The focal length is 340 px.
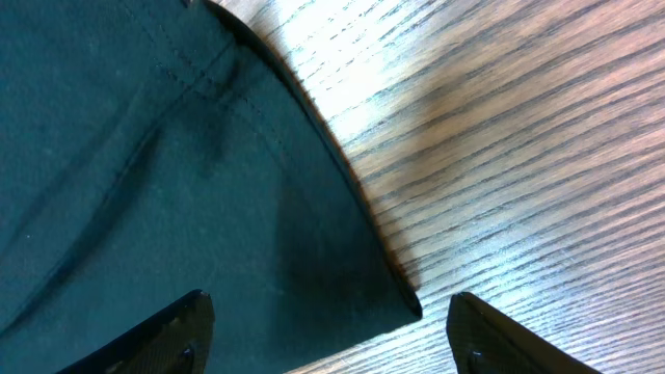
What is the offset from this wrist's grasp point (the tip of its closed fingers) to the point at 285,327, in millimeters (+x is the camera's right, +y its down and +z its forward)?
(-21, 33, 67)

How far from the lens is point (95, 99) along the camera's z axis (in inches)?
5.58

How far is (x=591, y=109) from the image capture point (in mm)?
110

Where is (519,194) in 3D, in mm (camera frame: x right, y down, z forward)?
(69, 3, 122)

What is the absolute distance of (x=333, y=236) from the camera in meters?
0.14

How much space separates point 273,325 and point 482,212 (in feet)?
0.36

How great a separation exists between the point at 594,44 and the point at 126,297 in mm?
225

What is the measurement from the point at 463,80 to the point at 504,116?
0.02 meters

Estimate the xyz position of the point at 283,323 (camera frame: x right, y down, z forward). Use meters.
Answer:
(-0.022, 0.066, 0.161)

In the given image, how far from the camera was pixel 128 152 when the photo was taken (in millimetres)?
144

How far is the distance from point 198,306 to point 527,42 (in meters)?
0.13

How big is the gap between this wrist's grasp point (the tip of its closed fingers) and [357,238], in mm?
48

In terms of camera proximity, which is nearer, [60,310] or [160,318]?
[160,318]

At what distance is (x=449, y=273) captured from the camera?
0.14m

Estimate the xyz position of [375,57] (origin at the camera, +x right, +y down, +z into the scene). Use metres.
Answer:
(0.016, -0.045, 0.118)

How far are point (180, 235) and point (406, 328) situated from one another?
111 millimetres

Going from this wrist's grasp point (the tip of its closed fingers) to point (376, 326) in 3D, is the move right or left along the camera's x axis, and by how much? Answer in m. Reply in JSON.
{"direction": "right", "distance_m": 0.021}

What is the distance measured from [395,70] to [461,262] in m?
0.08

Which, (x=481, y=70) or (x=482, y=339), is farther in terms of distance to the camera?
(x=481, y=70)

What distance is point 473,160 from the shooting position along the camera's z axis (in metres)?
0.12

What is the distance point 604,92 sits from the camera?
10.8cm

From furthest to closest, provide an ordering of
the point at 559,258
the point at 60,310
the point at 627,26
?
the point at 60,310
the point at 559,258
the point at 627,26

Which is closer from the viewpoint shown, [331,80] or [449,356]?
[331,80]

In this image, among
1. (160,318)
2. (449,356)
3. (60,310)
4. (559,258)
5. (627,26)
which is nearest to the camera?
(160,318)

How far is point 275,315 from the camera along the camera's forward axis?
0.525 feet

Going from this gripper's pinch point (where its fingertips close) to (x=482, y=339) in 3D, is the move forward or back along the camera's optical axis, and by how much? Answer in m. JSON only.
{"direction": "back", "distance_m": 0.019}

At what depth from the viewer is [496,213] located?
0.13 metres
